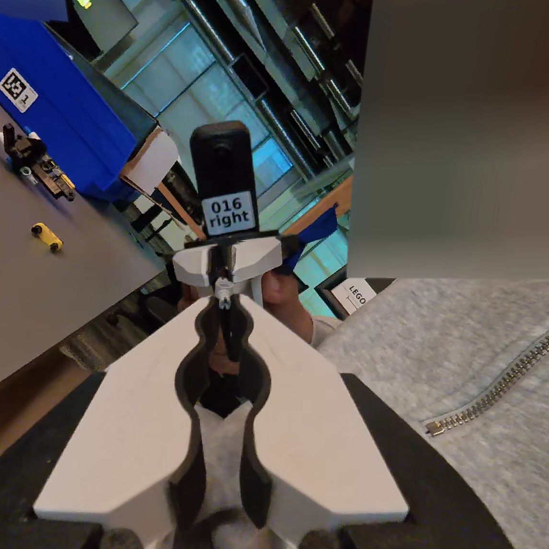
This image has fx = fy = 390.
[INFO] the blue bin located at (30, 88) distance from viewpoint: 48.0 centimeters
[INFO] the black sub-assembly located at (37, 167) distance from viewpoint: 35.7 centimeters
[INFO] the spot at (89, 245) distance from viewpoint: 37.5 centimeters
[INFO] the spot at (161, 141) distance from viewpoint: 56.5 centimeters
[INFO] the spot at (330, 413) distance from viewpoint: 8.2 centimeters
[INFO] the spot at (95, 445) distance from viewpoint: 6.7 centimeters
